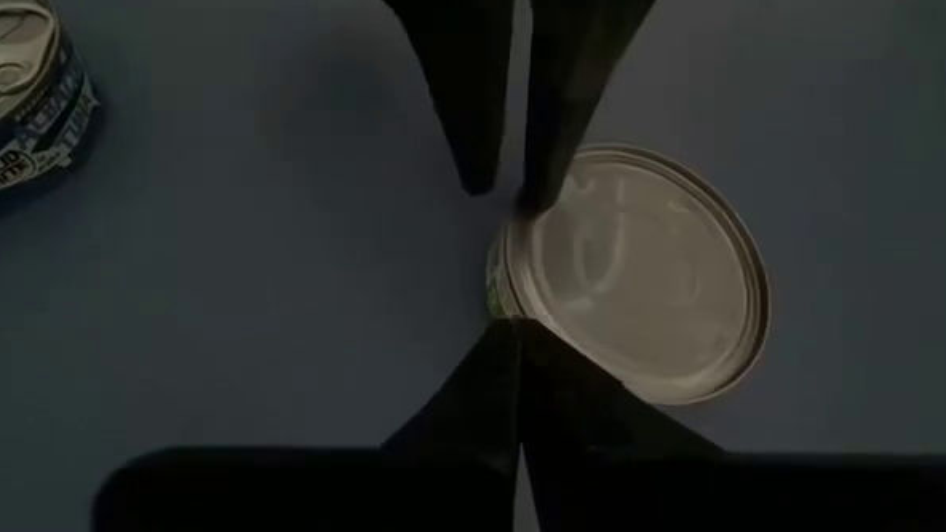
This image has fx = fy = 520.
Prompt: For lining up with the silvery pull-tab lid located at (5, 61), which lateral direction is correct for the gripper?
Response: left

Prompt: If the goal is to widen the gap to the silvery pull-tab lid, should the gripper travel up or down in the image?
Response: down

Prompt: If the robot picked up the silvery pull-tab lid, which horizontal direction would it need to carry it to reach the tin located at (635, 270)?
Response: right

